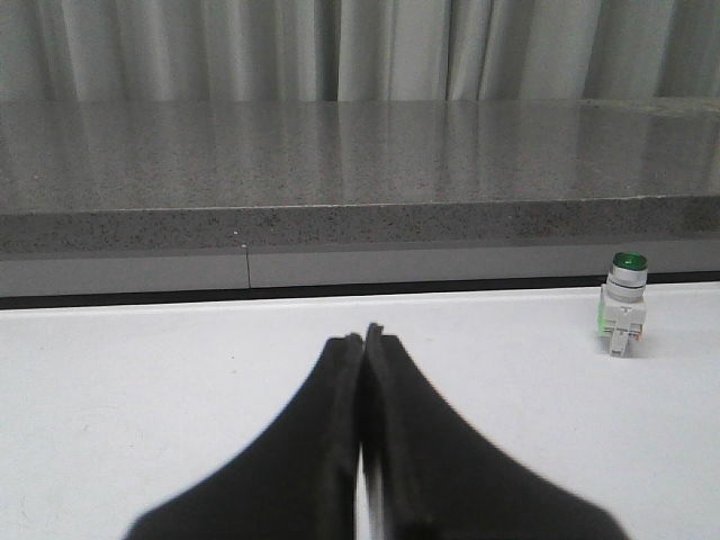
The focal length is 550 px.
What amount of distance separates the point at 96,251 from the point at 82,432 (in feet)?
0.618

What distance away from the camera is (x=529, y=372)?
1.420ft

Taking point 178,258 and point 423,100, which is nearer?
point 178,258

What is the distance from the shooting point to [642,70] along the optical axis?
1.169 meters

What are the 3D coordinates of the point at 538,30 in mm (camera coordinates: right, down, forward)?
(361, -436, 1131)

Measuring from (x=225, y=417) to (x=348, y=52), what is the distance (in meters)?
0.844

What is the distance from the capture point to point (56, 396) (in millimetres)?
405

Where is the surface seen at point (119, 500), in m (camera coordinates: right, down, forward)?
(-0.139, 0.147, 0.321)

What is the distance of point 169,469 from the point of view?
1.122 ft

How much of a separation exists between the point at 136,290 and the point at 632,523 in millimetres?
446

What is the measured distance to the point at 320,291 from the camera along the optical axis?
55.6 centimetres

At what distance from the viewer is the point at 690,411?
0.391 meters

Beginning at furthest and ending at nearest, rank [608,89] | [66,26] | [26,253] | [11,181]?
[608,89]
[66,26]
[11,181]
[26,253]

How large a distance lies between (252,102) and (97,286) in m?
0.625

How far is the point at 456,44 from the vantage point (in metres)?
1.087

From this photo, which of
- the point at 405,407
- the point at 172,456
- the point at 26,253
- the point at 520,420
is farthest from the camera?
the point at 26,253

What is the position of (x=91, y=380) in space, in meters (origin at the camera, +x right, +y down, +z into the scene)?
(-0.204, 0.103, 0.422)

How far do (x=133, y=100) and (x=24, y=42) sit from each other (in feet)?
0.699

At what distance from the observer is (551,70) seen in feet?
3.798

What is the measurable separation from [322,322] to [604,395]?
237 millimetres

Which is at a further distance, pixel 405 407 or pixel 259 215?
pixel 259 215

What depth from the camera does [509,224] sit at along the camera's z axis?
52.4 cm

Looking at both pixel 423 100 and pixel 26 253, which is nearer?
pixel 26 253
